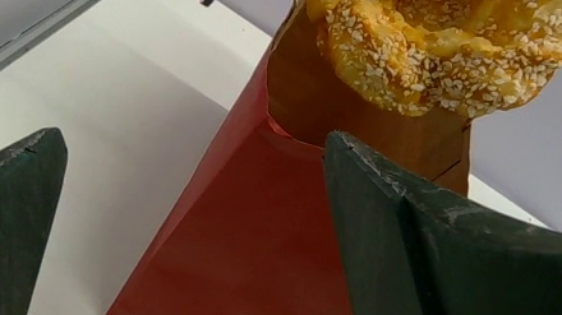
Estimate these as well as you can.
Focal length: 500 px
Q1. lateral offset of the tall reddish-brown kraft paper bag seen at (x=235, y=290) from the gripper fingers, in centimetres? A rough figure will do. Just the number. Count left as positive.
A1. -2

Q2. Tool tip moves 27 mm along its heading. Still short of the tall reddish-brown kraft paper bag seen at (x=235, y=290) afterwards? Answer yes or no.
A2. no

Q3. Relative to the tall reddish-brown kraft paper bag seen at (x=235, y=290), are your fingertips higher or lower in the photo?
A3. higher

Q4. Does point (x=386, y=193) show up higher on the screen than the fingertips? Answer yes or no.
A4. no

